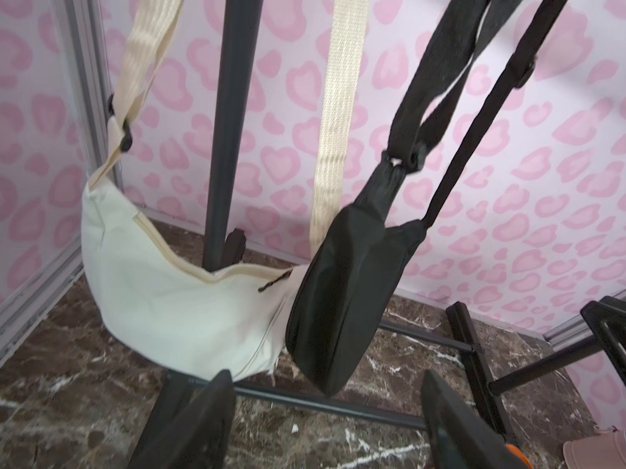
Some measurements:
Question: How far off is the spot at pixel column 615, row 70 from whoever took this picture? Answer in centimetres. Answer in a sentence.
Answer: The camera sees the spot at pixel column 615, row 70 at a depth of 35.3 cm.

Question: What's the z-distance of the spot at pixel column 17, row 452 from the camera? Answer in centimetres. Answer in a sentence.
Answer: The camera sees the spot at pixel column 17, row 452 at a depth of 29.3 cm.

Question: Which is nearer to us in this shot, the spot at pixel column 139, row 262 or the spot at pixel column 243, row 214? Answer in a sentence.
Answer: Of the spot at pixel column 139, row 262 and the spot at pixel column 243, row 214, nearest the camera position is the spot at pixel column 139, row 262.

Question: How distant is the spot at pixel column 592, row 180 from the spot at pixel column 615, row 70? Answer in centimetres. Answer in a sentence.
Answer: Measured in 3D, the distance from the spot at pixel column 615, row 70 to the spot at pixel column 592, row 180 is 17.9 cm.

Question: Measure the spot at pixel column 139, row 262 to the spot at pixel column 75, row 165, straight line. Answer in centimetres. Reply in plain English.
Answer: Straight-line distance, the spot at pixel column 139, row 262 to the spot at pixel column 75, row 165: 30.7 cm.

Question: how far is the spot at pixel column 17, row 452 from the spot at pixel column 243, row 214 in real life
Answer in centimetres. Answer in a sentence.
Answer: From the spot at pixel column 243, row 214 to the spot at pixel column 17, row 452 it is 40.7 cm.

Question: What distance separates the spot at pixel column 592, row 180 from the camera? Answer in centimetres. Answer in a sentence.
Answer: The distance from the camera to the spot at pixel column 592, row 180 is 45.2 cm.

